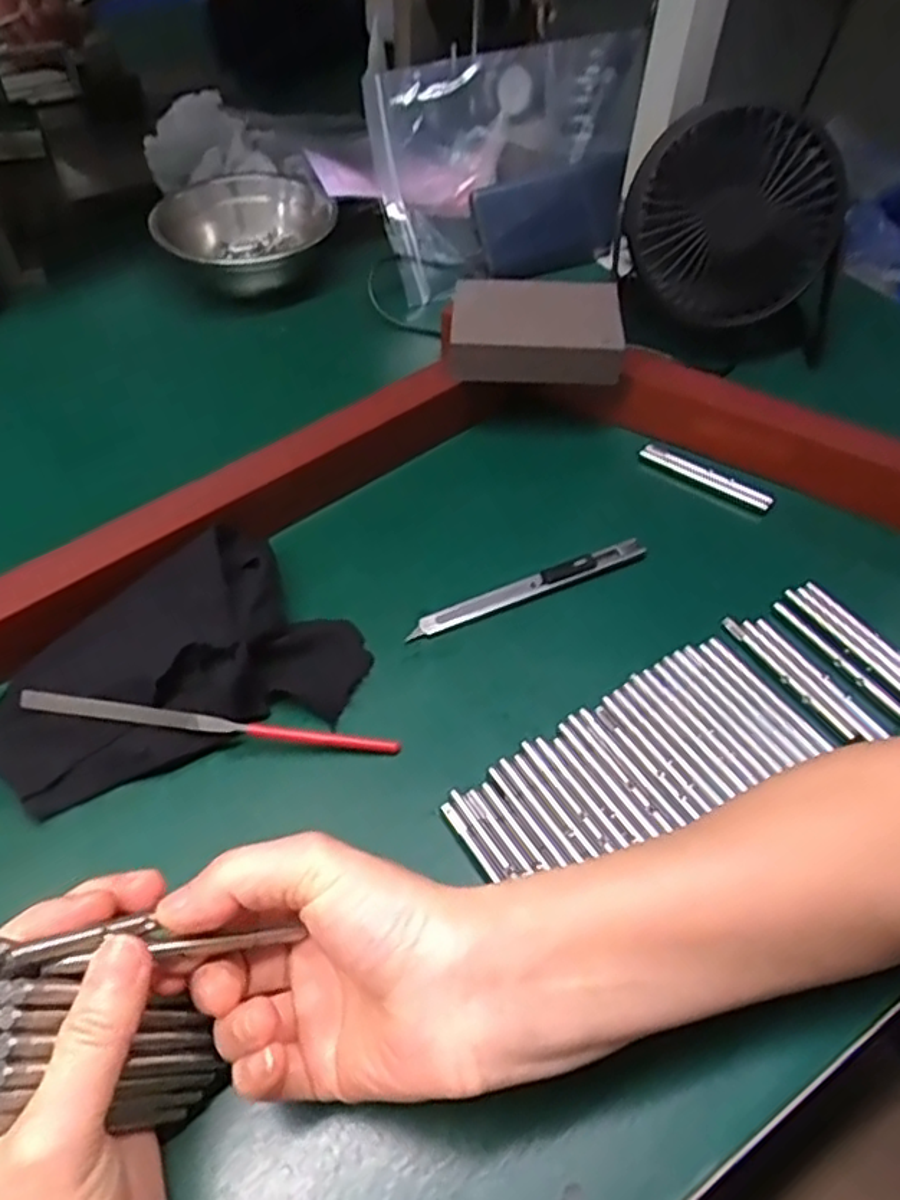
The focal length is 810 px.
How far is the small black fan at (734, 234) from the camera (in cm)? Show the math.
Edges: (729, 103), (729, 355)
True size ≈ 15.7 cm
Size in the image = 355 - 103 = 252 px
Distance = focal length · true size / size in the image = 810 · 15.7 / 252 = 50.5 cm
